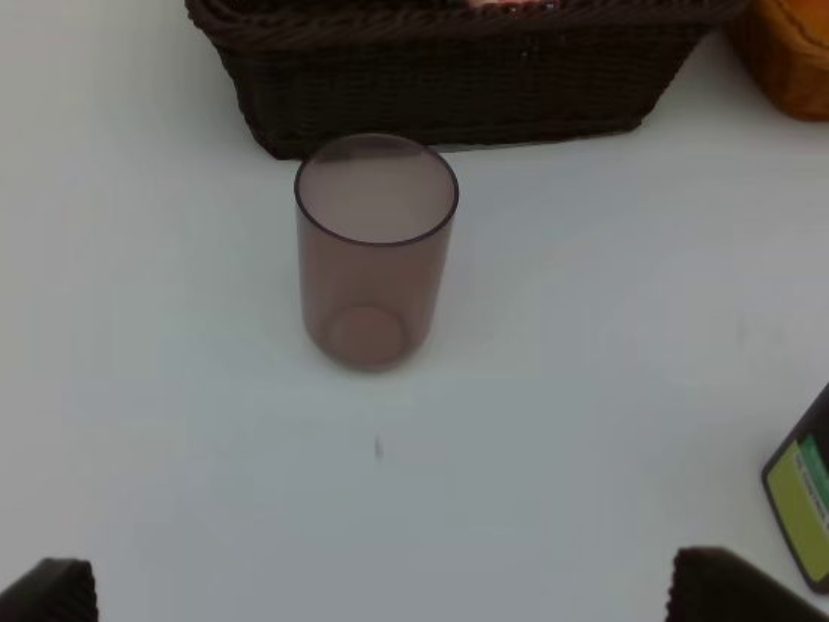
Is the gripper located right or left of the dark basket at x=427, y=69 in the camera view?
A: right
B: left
B

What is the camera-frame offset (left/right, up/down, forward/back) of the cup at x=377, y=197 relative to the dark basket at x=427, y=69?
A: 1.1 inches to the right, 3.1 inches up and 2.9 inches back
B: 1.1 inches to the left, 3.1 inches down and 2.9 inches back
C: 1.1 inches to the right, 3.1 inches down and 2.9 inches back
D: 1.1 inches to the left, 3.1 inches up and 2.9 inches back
B

